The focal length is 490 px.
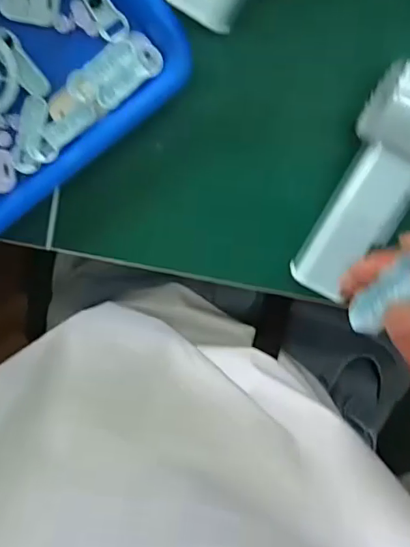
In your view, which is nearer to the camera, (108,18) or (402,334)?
(402,334)

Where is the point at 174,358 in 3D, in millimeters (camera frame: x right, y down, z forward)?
(-21, 57, 353)

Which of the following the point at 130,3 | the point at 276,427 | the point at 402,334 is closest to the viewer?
the point at 402,334

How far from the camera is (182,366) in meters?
0.352

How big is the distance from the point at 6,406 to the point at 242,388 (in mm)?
164

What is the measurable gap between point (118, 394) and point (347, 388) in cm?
22.8

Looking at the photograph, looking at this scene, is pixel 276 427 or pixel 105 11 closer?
pixel 105 11

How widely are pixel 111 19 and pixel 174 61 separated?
0.055 meters

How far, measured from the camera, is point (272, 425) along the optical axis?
33.7 cm

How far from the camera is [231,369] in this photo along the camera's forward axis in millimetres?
370

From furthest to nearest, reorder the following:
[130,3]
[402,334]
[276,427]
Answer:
[276,427], [130,3], [402,334]

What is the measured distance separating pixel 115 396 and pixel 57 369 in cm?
3.9

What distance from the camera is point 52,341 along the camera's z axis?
0.302 meters

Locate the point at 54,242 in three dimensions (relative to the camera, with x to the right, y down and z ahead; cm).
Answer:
(-10.7, -2.3, 35.1)

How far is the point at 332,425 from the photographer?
1.153 ft

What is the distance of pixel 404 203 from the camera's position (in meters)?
0.301

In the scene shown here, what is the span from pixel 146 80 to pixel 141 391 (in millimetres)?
196

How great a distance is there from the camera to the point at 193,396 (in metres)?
0.336

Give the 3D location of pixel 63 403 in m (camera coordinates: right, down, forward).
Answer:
(-0.076, 0.068, 0.278)

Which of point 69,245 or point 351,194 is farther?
point 69,245

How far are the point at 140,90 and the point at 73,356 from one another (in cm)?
17.0

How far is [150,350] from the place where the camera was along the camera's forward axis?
34.8 centimetres

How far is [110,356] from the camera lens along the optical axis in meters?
0.324
